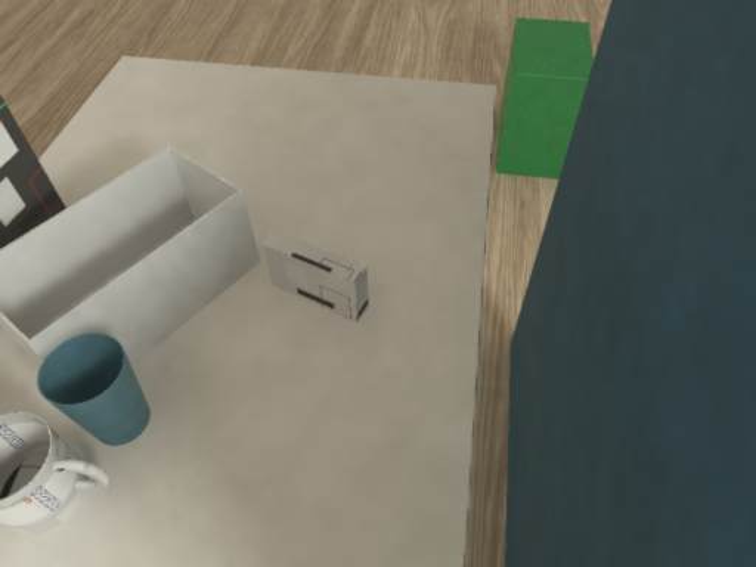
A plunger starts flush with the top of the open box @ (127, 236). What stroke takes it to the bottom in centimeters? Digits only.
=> 11.3
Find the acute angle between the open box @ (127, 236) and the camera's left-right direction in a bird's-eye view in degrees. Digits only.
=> 51
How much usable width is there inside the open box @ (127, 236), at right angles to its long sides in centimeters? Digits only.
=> 11.8
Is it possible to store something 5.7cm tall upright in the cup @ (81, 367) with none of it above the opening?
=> yes
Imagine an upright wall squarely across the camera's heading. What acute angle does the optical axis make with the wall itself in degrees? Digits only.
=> 39
